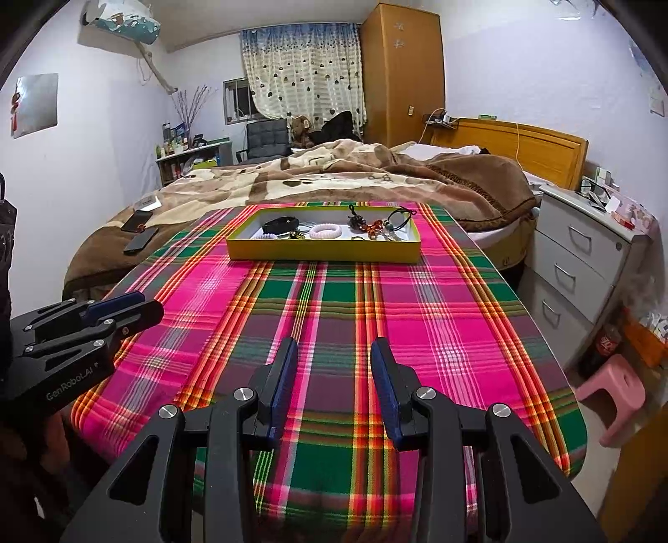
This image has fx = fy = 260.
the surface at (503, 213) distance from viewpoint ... 70 centimetres.
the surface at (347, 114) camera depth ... 234 centimetres.
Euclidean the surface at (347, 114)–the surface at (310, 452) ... 290 centimetres.
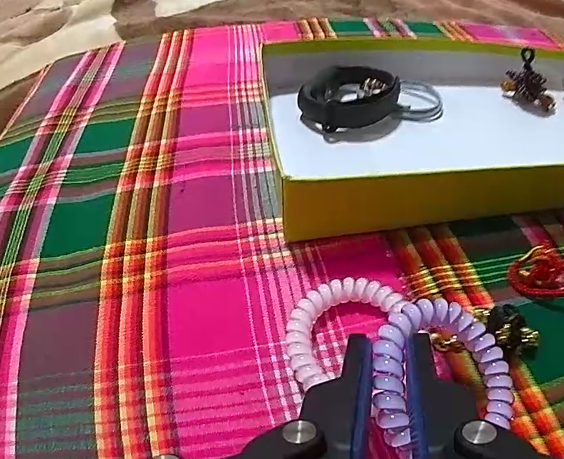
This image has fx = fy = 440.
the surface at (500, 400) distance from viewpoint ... 11 centimetres.
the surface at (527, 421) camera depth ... 12 centimetres.
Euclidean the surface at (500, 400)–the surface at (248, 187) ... 15 centimetres.
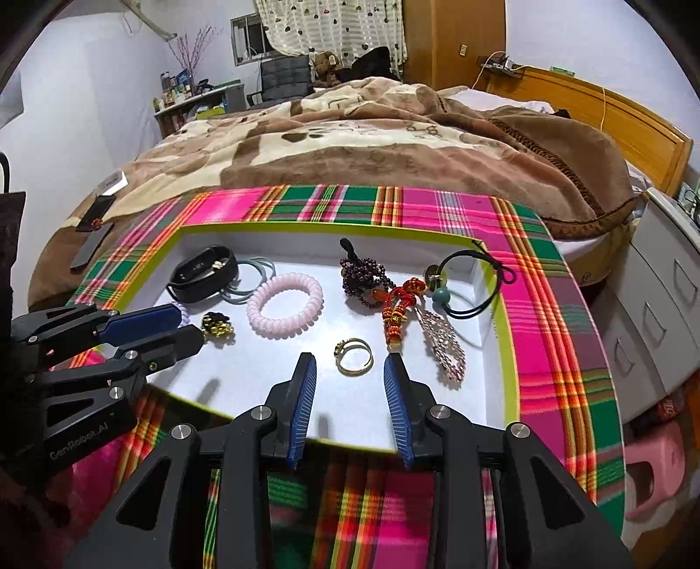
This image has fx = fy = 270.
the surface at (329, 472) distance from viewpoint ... 12 centimetres.
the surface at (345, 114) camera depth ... 83 centimetres.
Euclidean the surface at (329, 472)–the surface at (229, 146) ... 82 centimetres.
